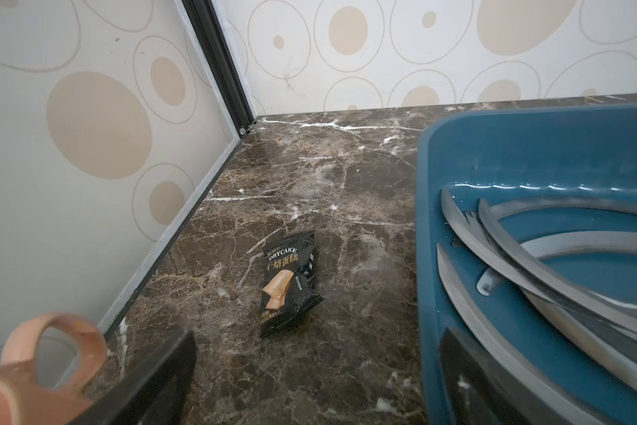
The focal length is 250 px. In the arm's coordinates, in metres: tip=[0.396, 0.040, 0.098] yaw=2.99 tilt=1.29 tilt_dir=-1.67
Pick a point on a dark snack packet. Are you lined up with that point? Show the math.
Dark snack packet: at (289, 297)
Where the gripper would land, going straight down: (341, 397)
Error right in the picture ~ -0.032 m
Error up in the picture ~ 0.054 m
Picture right, in the arm's axes = (cos(yaw), sin(yaw)) = (cos(2.99), sin(2.99)) = (-0.989, 0.151)
Picture up, in the arm's axes = (-sin(yaw), cos(yaw)) = (-0.151, -0.989)
Move = error right * picture right + error up * picture up = -0.032 * (-0.989, 0.151) + 0.054 * (-0.151, -0.989) = (0.023, -0.058) m
Goal = tip + move = (0.396, 0.040) + (0.023, -0.058) = (0.419, -0.018) m
Distance to move = sqrt(0.023**2 + (-0.058)**2) = 0.062 m
Lined up (within 0.02 m)? 0.062 >= 0.02, so no
